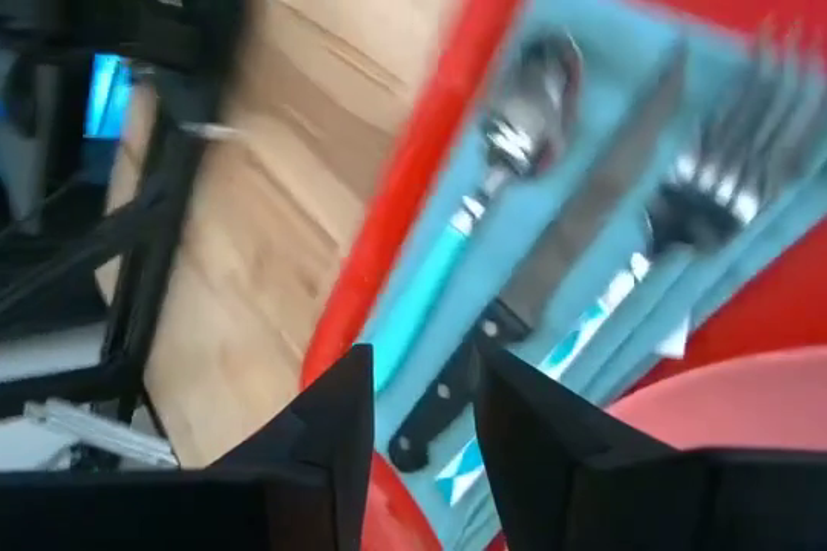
Input: Are my fingertips within 30 cm of the fork seen at 751,150? Answer yes or no.
Output: Yes.
